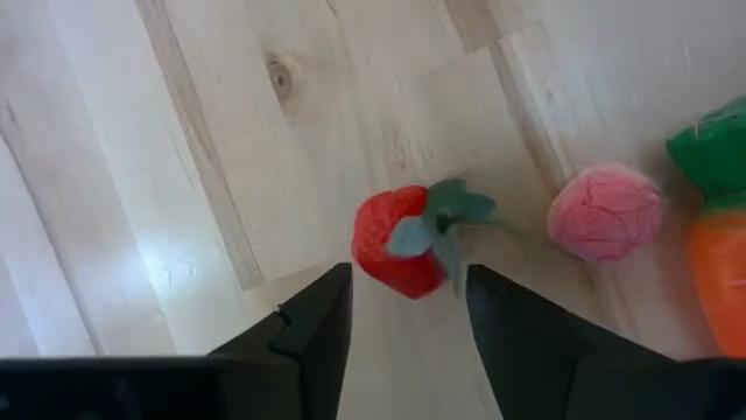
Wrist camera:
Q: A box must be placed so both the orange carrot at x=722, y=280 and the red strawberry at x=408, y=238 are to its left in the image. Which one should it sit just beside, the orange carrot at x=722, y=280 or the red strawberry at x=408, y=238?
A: the orange carrot
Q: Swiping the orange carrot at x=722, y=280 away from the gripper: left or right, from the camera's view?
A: right
